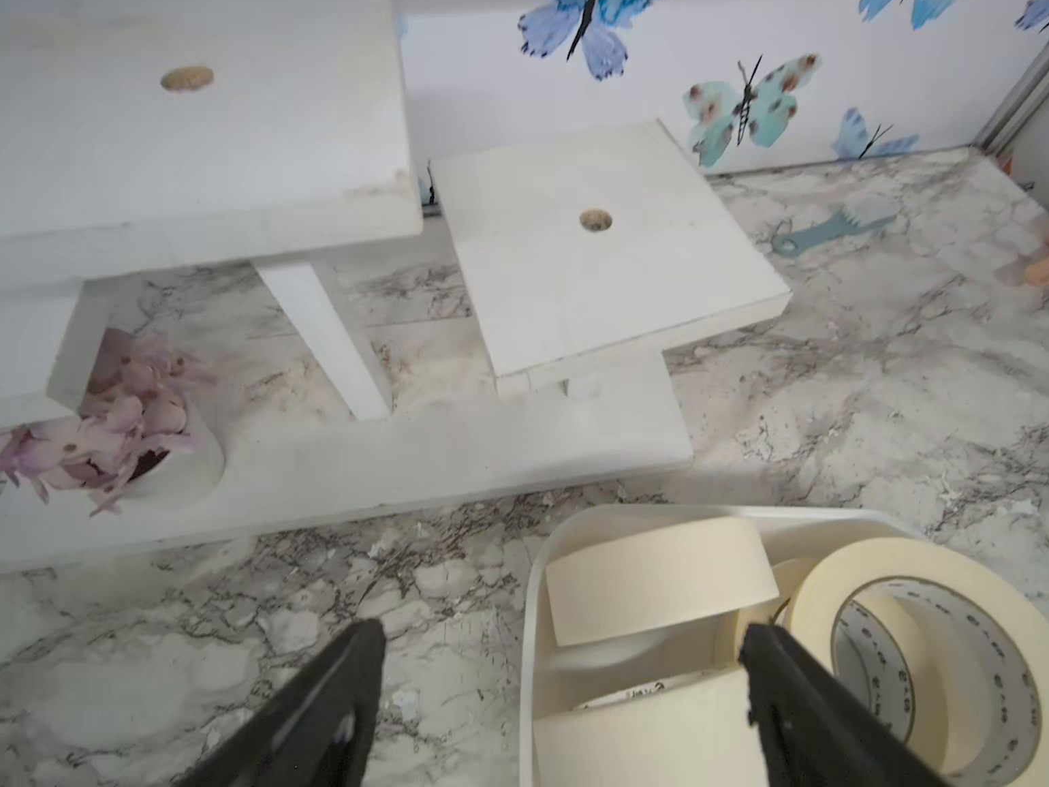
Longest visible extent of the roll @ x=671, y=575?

It's about 106 millimetres long.

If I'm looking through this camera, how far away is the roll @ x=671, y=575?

Approximately 198 millimetres.

